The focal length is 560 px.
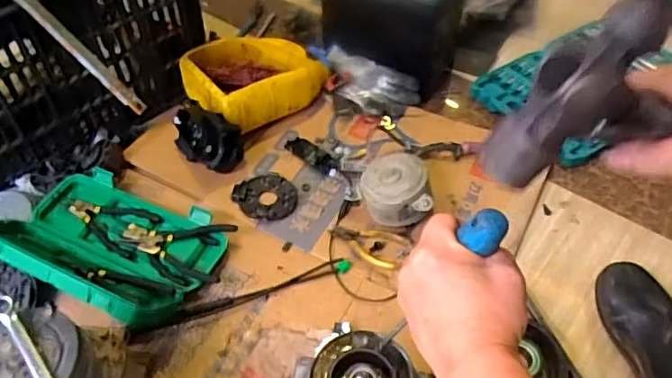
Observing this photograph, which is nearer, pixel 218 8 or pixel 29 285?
pixel 29 285

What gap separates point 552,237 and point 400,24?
461 mm

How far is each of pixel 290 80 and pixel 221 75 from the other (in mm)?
125

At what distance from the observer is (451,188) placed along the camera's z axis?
0.91 m

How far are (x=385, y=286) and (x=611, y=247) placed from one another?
356mm

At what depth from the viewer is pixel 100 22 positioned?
34.22 inches

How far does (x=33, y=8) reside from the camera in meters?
0.74

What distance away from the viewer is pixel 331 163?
923mm

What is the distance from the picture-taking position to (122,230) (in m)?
0.82

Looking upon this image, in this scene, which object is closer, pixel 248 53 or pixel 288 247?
pixel 288 247

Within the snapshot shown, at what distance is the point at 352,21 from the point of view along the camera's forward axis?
1.05m

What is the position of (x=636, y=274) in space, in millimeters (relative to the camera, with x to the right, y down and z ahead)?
(401, 115, 742)

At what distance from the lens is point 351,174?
2.975 feet

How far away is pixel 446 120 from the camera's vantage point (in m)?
1.00

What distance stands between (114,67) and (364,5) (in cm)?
43.9

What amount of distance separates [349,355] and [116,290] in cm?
34.4

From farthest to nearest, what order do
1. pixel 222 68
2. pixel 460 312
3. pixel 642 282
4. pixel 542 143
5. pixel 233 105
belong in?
pixel 222 68 > pixel 233 105 > pixel 642 282 > pixel 460 312 > pixel 542 143

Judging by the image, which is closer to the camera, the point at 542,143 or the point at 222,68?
the point at 542,143

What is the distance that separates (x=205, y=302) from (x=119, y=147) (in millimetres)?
343

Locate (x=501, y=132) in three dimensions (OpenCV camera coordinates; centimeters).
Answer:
(9.6, -3.3, 32.3)

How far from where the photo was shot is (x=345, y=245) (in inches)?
32.47

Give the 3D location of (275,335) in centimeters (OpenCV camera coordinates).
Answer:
(-8.0, 19.3, 73.5)

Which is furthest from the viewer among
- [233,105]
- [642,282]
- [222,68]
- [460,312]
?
[222,68]
